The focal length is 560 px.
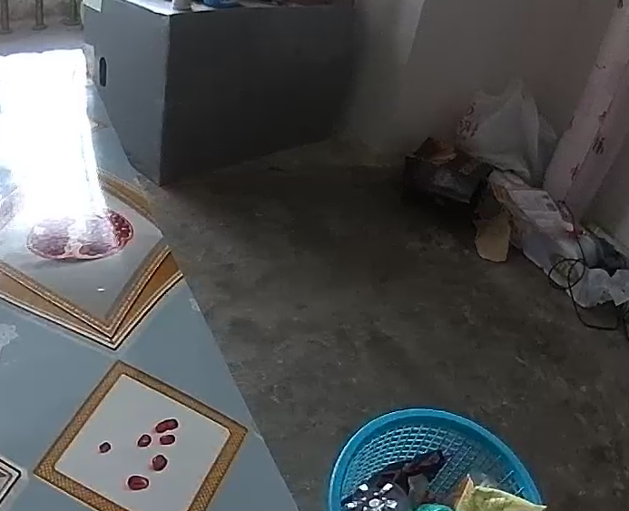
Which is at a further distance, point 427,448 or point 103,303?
point 427,448

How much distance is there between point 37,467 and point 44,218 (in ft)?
0.562

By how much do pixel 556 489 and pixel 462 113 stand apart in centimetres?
102.4

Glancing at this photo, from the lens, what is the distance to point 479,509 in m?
0.538

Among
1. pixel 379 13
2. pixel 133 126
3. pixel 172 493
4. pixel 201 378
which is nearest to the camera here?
pixel 172 493

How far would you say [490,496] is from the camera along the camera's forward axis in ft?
1.765

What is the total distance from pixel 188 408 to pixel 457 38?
1.359m

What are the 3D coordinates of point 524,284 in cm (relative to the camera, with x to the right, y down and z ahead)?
(49.1, 4.7, 124.6)

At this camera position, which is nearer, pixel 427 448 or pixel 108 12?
pixel 427 448

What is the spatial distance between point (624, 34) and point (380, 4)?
62.7cm

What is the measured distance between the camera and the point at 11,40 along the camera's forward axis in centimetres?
189.3

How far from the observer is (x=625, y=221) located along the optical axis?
4.788ft

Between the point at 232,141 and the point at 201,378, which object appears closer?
the point at 201,378

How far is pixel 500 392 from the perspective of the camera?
0.951 m

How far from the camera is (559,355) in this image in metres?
1.082

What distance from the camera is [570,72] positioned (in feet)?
4.897

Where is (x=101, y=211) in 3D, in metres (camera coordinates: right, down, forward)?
(-0.128, -0.030, 0.324)

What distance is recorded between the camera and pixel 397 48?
135.5 cm

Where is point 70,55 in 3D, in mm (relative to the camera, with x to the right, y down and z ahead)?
(-243, -224, 529)

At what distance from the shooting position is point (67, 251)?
28.8 cm

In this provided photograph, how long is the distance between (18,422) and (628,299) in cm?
132.7

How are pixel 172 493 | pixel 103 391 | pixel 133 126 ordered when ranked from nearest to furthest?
pixel 172 493 → pixel 103 391 → pixel 133 126

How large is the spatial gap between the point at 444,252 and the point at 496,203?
20.9 cm
